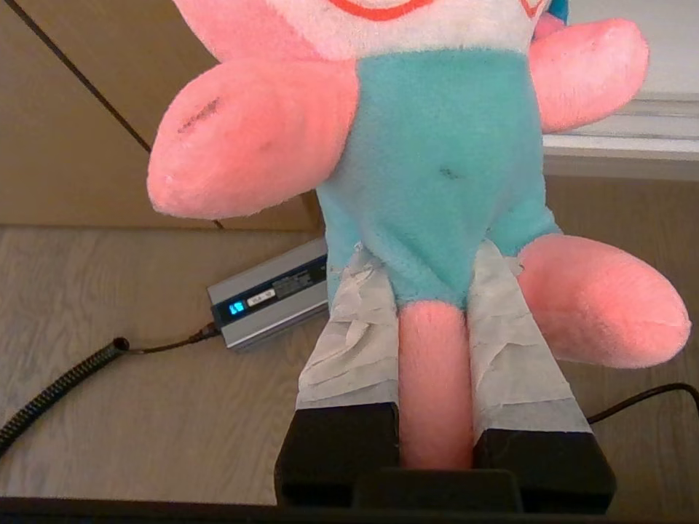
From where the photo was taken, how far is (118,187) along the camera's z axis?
2.260ft

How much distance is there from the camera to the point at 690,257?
0.721 m

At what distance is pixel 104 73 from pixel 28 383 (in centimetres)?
56.6

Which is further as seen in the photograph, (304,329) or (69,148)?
(304,329)

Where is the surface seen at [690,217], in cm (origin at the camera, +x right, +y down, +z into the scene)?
(55.8, -7.3, 74.4)

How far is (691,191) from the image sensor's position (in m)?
0.758

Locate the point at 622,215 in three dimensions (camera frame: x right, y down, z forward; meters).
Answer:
(0.451, -0.076, 0.758)

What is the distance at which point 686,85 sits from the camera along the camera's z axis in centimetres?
73.2

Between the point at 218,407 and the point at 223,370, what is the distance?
0.183ft

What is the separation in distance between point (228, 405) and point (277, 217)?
296 millimetres

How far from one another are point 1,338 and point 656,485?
103.2 centimetres

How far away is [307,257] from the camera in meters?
0.741

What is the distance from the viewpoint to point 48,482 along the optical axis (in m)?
0.728

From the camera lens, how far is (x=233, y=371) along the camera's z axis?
0.745m

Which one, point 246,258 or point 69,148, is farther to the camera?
point 246,258

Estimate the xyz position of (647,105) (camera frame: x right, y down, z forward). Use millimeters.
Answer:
(477, -251, 734)

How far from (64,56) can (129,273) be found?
1.435ft

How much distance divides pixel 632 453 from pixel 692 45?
65.8 cm

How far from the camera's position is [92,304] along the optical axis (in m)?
0.814

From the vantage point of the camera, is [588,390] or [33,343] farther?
[33,343]

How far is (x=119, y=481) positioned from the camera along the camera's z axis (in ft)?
2.344
